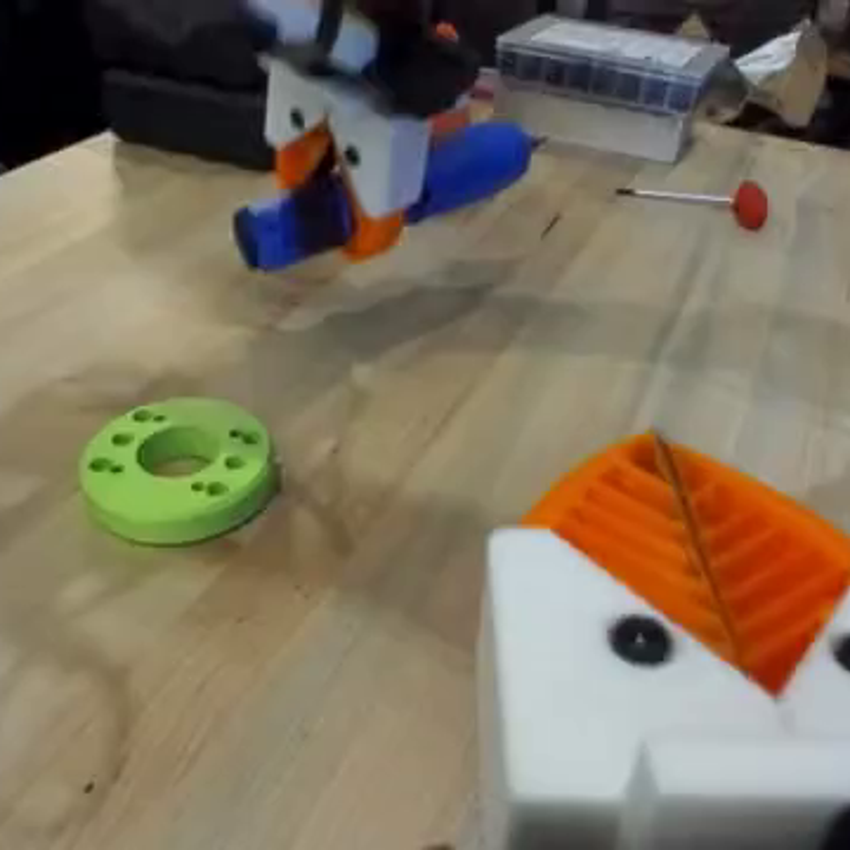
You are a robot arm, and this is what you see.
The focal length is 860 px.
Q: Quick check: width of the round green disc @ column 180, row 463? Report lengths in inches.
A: Roughly 3.3 inches.
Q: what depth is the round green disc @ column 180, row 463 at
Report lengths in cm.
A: Roughly 42.3 centimeters.
